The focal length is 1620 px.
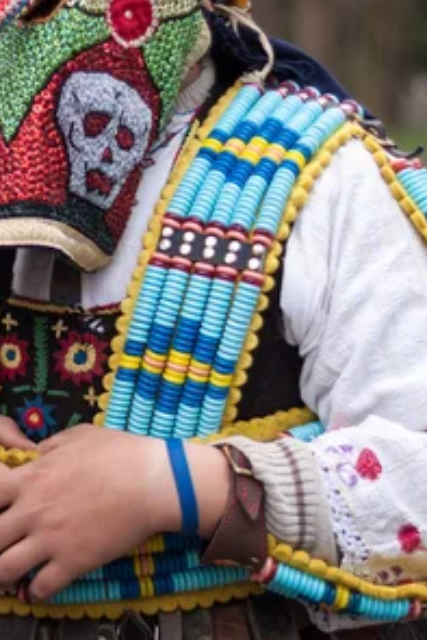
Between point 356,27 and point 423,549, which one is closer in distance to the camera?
point 423,549

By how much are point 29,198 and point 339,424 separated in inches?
19.1

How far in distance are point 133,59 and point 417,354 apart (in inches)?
20.4

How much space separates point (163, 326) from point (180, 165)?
234 mm

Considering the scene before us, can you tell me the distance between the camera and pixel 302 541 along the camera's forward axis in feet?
6.48

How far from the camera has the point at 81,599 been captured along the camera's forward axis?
2.09 metres

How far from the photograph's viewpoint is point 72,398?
213 cm

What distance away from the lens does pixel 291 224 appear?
6.91 feet

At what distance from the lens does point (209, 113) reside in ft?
7.29

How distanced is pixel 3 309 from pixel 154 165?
282mm

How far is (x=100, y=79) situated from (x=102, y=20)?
8 cm

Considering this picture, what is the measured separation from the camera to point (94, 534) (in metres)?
1.94

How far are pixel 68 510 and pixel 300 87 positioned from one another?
0.72 metres

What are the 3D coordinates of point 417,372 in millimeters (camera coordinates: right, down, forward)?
(254, 64, 2038)

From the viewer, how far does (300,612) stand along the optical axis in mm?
2152

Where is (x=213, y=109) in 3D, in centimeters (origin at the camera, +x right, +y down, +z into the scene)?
(0, -29, 222)

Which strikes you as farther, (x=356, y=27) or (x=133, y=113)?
(x=356, y=27)

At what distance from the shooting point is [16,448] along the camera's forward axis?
2.07 meters

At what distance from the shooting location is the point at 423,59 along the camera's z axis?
141 feet

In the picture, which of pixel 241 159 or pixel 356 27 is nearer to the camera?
pixel 241 159

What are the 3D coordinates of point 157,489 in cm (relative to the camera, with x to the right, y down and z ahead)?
(-7, 20, 194)
